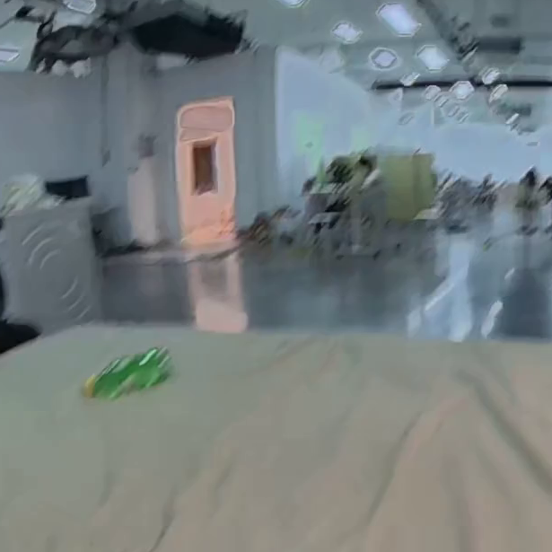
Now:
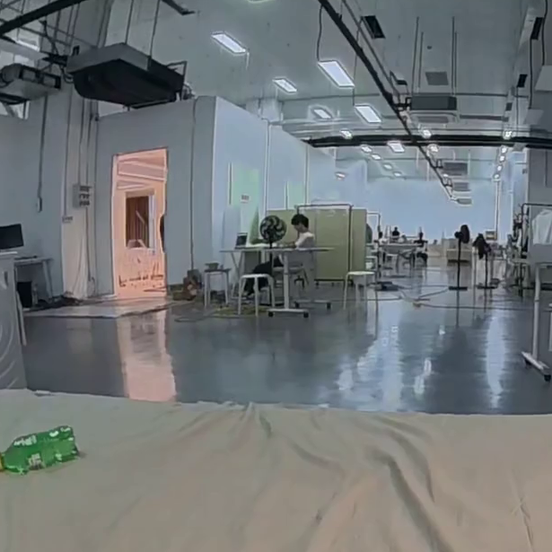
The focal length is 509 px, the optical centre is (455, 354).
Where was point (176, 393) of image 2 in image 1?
[250, 330]
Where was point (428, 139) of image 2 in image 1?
[493, 83]
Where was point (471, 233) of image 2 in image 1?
[540, 176]
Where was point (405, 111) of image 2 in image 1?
[469, 55]
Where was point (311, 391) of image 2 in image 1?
[381, 329]
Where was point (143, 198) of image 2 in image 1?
[208, 147]
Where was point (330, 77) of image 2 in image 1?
[392, 24]
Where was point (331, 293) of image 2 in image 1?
[401, 234]
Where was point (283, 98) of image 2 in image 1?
[345, 44]
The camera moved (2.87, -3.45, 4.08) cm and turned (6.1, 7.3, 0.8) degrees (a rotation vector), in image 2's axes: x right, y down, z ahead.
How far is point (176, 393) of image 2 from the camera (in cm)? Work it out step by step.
Same point in image 1: (250, 330)
Lens distortion: too large to triangulate
Estimated depth ≈ 282.0 cm
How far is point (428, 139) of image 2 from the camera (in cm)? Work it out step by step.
Same point in image 1: (493, 83)
Lens distortion: too large to triangulate
Estimated depth ≈ 686.8 cm
